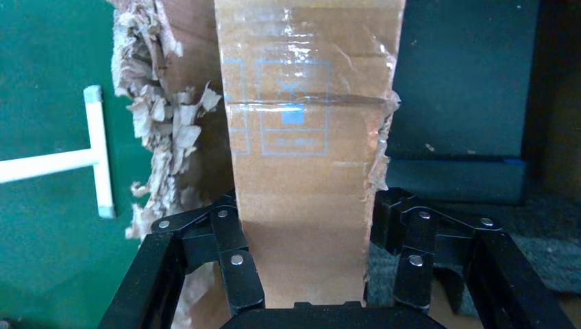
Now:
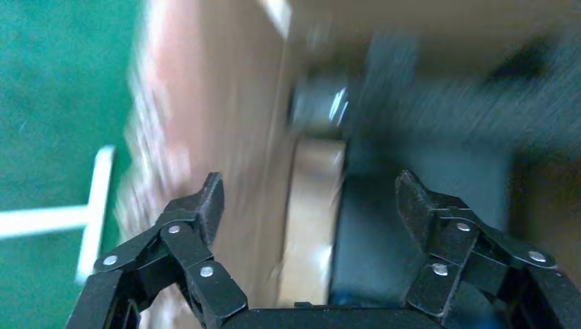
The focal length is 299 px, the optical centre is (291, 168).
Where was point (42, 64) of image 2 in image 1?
out of view
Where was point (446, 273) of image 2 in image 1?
on the gripper
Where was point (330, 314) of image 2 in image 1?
on the gripper
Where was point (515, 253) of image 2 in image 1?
on the gripper
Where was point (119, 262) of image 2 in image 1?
on the gripper
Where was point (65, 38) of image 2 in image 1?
out of view
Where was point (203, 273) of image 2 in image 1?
on the gripper
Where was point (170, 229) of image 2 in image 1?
on the gripper
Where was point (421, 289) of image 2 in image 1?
on the gripper
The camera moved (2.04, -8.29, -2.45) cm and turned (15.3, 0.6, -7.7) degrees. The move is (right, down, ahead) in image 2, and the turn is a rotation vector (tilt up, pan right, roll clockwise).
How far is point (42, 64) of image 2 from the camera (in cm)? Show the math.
Match in image 1: out of view, so can't triangulate
Depth by eye ≈ 38.2 cm
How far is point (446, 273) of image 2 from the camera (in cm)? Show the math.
Match in image 1: it moves with the camera, so can't triangulate
Depth by eye ≈ 8.5 cm
